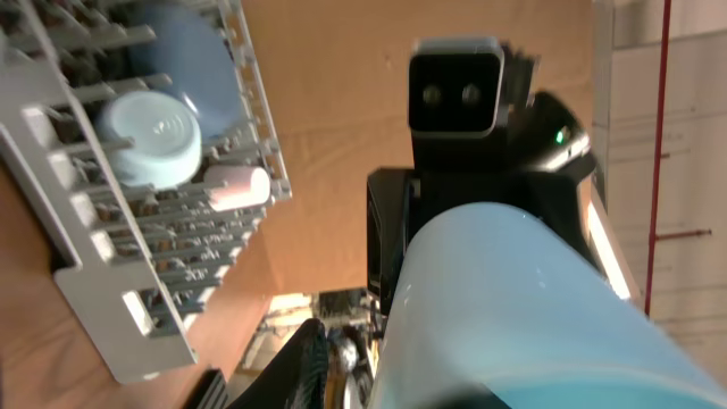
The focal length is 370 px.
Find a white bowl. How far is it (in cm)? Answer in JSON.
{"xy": [144, 117], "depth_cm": 40.6}
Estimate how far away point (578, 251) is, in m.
0.132
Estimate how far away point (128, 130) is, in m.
0.392
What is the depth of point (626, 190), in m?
3.091
